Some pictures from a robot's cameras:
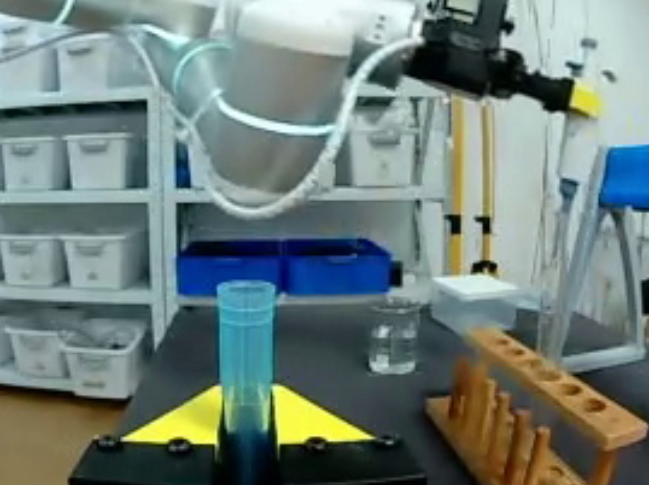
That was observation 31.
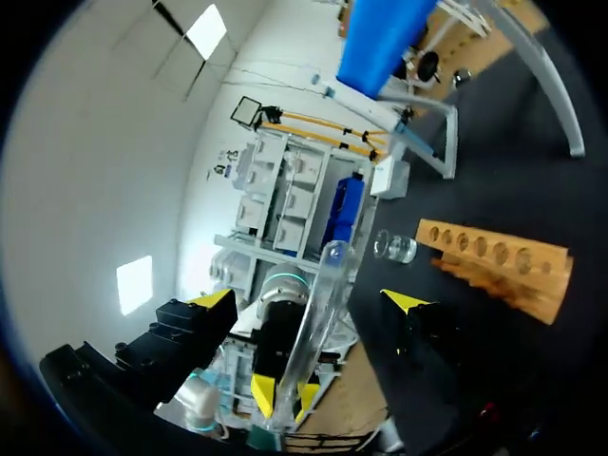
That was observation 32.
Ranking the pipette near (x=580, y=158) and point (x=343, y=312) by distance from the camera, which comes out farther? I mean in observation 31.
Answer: point (x=343, y=312)
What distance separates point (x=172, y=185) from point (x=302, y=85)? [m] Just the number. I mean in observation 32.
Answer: 2.10
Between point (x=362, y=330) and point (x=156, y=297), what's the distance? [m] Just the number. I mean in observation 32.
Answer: 2.78
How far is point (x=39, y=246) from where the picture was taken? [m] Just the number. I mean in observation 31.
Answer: 1.90
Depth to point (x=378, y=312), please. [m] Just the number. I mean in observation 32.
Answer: 0.48
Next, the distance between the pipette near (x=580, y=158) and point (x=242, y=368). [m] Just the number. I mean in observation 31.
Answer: 0.45
